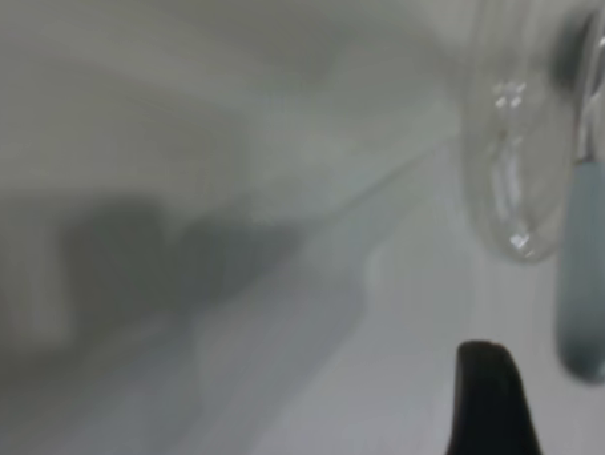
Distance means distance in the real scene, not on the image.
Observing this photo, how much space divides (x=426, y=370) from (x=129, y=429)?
0.093 m

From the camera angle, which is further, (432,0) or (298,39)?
(432,0)

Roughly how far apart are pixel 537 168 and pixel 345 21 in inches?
4.20

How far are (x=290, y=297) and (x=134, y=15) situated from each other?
0.059 meters

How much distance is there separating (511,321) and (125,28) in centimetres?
16.4

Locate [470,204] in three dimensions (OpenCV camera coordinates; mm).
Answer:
(41, -6, 197)

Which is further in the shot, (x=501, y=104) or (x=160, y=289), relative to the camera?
(x=501, y=104)

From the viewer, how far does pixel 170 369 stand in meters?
0.123

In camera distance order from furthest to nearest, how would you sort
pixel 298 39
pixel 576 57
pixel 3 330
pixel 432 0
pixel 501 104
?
pixel 576 57, pixel 501 104, pixel 432 0, pixel 298 39, pixel 3 330

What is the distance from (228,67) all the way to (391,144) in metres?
0.051

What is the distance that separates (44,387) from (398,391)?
0.319 ft

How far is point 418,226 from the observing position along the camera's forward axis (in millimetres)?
178

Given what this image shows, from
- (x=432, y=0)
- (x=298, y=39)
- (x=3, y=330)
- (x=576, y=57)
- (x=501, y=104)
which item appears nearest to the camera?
(x=3, y=330)

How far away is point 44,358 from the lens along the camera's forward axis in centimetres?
10.5

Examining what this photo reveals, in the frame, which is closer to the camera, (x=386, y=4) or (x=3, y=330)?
(x=3, y=330)

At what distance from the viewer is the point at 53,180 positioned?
101mm

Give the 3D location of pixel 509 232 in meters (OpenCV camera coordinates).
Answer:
(0.057, 0.001, 0.221)

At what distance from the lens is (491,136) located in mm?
199

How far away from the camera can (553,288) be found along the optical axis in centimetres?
26.0

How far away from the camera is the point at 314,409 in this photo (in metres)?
0.157

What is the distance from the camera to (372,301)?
16.8 cm

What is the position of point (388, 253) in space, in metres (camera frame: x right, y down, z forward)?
(0.018, 0.005, 0.170)

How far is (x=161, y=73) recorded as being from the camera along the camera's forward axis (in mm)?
111
